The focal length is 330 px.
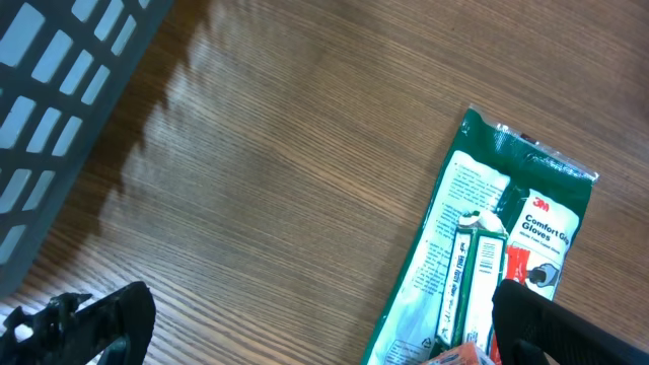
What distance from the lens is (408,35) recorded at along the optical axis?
0.946ft

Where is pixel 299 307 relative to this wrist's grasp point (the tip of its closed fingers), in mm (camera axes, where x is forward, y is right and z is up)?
(165, -20, -65)

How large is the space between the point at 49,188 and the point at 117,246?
2.39 inches

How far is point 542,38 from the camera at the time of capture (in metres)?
0.30

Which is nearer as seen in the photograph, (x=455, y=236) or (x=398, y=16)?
(x=455, y=236)

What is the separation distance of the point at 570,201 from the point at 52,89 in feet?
1.27

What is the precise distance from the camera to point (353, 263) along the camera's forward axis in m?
0.27

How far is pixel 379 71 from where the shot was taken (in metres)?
0.28

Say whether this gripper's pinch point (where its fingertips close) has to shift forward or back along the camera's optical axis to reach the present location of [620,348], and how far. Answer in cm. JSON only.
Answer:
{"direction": "back", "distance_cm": 3.5}

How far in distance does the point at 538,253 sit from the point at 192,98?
1.013ft

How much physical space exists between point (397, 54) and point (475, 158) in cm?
11.2

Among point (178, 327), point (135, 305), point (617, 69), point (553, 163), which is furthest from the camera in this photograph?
point (617, 69)

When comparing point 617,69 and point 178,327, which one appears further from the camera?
point 617,69

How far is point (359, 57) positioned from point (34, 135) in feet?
0.77

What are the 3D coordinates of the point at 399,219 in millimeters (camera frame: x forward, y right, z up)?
(274, 60, -30)

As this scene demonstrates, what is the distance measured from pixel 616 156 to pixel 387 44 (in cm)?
23.4

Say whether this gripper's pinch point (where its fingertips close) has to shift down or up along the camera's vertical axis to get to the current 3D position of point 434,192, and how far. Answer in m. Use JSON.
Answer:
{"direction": "up", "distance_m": 0.027}

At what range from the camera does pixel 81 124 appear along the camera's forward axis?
0.747 feet

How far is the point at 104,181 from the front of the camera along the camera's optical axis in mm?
254

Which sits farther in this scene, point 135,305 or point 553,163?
point 553,163

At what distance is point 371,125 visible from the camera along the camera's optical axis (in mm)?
278

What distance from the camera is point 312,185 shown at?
0.27 m

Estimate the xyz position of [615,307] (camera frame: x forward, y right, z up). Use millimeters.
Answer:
(288, 255, -110)

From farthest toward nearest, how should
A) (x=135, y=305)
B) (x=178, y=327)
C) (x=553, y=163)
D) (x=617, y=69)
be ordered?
(x=617, y=69) → (x=553, y=163) → (x=178, y=327) → (x=135, y=305)

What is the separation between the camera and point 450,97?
0.943ft

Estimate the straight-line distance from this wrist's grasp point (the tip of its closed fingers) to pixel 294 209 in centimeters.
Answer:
17.3

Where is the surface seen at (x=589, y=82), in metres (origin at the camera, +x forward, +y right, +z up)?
(0.303, 0.245, 0.094)
